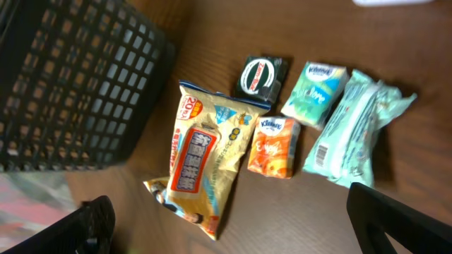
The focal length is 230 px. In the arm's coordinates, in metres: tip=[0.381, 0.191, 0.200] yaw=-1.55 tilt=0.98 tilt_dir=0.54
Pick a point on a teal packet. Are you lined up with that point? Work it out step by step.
Teal packet: at (372, 104)
Spot straight below the gripper: (337, 214)
Gap right in the picture ≈ 0.058 m
Gap up in the picture ≈ 0.099 m
Picture right, in the arm's axes = (cos(yaw), sin(yaw)) = (cos(-1.55), sin(-1.55)) = (0.021, -1.000)
Picture up, in the arm's axes = (-sin(yaw), cos(yaw)) = (1.000, 0.021)
Move = gap right * picture right + gap up * picture up = 0.058 * (0.021, -1.000) + 0.099 * (1.000, 0.021) = (0.100, -0.056) m
New position = tip + move = (0.381, 0.191) + (0.100, -0.056) = (0.481, 0.135) m
Distance to move = sqrt(0.100^2 + (-0.056)^2) = 0.115 m
Lined up (within 0.02 m)? 0.115 >= 0.02, so no
